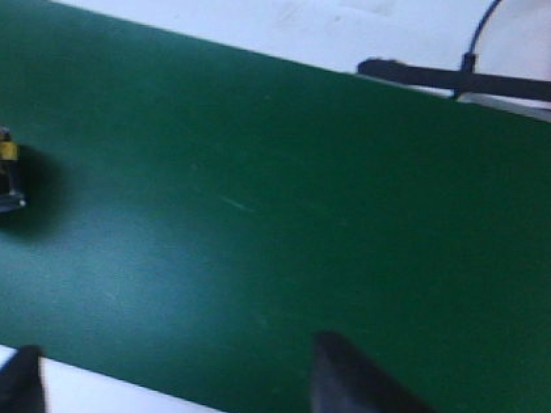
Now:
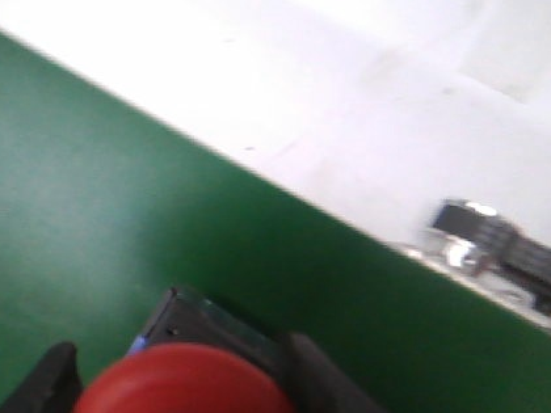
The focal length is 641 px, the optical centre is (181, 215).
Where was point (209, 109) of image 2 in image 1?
hidden
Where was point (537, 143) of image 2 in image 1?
[405, 39]
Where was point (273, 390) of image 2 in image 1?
on the gripper
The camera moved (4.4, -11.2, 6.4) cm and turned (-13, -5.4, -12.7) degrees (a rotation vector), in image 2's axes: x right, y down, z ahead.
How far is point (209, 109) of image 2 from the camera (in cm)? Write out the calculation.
Same point in image 1: hidden, so can't triangulate
Depth ≈ 25.6 cm
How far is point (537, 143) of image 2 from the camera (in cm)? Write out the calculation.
Same point in image 1: (405, 39)
Lens distortion: small
Without the rotation = (405, 39) rotated by (13, 5.4, 12.7) degrees = (554, -71)
Disparity in y = -71 - 143 = -214 px
Pixels from centre = -71 - 215 = -286 px
Depth = (focal length × move down - pixels from centre × move ahead) / disparity = (641 × (-11.2) - (-286) × 6.4) / (-214) = (-7179.2 - (-1830.4)) / (-214) = -5348.8 / (-214) = 25.0 cm
